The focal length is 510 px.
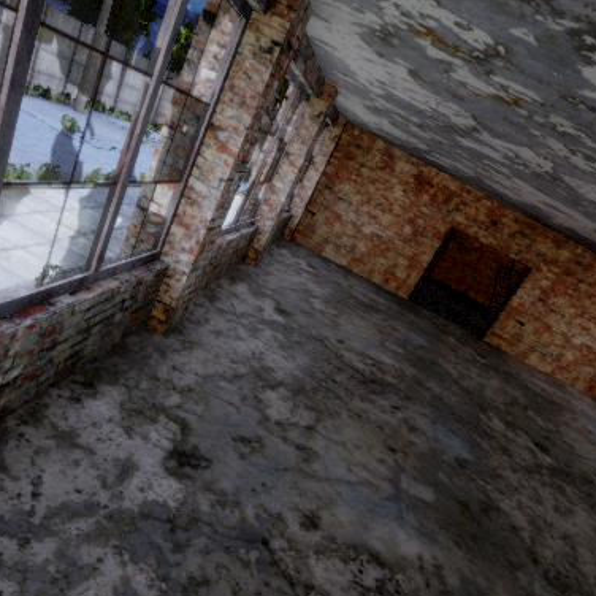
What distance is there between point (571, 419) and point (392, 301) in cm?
477

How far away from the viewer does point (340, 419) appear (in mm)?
5280

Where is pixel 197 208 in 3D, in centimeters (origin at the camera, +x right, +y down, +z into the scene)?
(-94, -79, 483)

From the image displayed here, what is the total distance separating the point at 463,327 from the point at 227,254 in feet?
30.4

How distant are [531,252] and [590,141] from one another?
10068 millimetres

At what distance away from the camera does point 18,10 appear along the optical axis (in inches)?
81.3

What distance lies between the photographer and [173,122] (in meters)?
4.71

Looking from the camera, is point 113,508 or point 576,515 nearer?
point 113,508

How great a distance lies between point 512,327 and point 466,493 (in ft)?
33.1

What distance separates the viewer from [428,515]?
4309 mm

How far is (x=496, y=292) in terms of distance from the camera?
66.1ft

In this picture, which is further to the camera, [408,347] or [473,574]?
[408,347]

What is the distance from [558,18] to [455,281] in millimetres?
21085

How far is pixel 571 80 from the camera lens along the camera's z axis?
338 cm

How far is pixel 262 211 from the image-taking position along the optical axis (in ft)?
30.5

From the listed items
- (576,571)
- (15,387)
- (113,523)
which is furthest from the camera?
(576,571)

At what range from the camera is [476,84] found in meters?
4.54

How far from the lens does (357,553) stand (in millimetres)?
3374

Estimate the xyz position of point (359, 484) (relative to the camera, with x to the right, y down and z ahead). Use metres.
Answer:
(0.53, 1.63, 4.25)

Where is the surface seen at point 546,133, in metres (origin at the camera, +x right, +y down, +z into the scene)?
(2.18, -1.40, 4.89)

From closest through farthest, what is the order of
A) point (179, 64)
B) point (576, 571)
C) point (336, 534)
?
1. point (336, 534)
2. point (576, 571)
3. point (179, 64)

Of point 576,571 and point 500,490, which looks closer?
point 576,571

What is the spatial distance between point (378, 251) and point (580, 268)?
17.0ft
